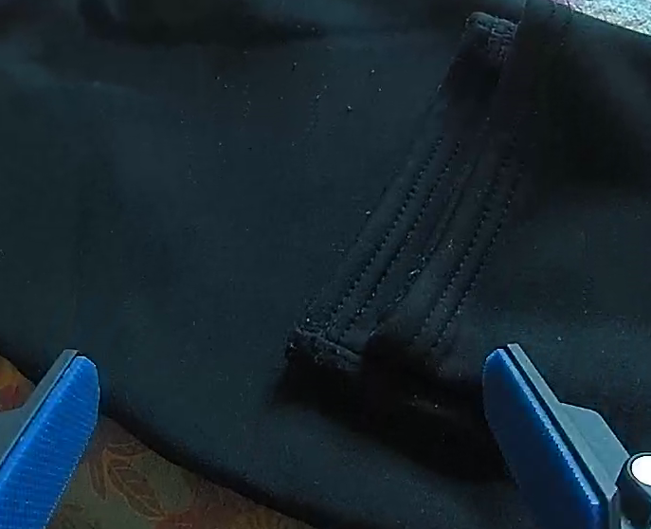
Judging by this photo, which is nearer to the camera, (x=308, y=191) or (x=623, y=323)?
(x=623, y=323)

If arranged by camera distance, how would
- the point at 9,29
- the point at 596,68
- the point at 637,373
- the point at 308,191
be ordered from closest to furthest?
the point at 637,373, the point at 596,68, the point at 308,191, the point at 9,29

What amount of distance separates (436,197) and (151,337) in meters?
0.097

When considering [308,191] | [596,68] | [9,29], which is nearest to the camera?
[596,68]

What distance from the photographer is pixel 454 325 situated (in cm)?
15.2

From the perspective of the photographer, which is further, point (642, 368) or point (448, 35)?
point (448, 35)

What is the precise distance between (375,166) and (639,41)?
0.097 meters

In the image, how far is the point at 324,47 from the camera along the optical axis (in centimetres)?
21.5

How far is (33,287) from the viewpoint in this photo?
0.191 meters

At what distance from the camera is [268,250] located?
0.181m

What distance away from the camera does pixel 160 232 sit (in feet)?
0.630

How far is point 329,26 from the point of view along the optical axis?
218 millimetres

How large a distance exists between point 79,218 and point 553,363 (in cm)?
16.6

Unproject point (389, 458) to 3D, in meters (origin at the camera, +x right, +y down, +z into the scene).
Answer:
(0.017, 0.050, 0.145)

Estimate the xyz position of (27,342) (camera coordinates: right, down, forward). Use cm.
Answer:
(-10.1, 2.9, 18.1)

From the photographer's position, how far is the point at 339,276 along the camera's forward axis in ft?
0.550

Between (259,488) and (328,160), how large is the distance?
0.350 ft

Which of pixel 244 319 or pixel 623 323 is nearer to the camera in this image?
pixel 623 323

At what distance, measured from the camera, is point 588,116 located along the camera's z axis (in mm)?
161

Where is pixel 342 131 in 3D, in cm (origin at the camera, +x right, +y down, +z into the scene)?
(0.6, -4.6, 19.7)

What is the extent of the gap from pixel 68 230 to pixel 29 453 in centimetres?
13.3

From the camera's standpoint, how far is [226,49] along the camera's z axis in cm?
22.7

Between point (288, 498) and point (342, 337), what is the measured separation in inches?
1.81
